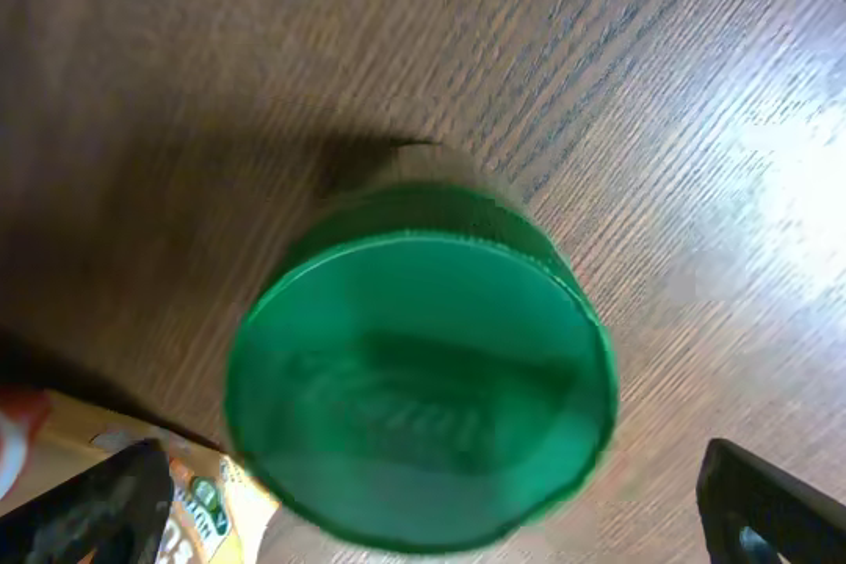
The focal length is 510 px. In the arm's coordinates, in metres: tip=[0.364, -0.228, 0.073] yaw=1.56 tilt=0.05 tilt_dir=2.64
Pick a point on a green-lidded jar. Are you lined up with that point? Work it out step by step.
Green-lidded jar: at (420, 368)
Where the gripper would land: (439, 467)
Offset right in the picture ≈ -0.003 m
Offset up in the picture ≈ 0.025 m
Picture right, in the arm's axes = (cos(yaw), sin(yaw)) = (cos(1.56), sin(1.56)) = (0.011, 1.000)
Picture up, in the arm's axes = (-sin(yaw), cos(yaw)) = (-1.000, 0.011)
Move = offset right × picture right + offset up × picture up = -0.003 × (0.011, 1.000) + 0.025 × (-1.000, 0.011) = (-0.025, -0.003) m
Target = tip + move = (0.364, -0.228) + (-0.025, -0.003) = (0.339, -0.231) m
Distance to move = √((-0.025)² + (-0.003)²) = 0.025 m
Lined up (within 0.02 m)? 0.025 ≥ 0.02, so no
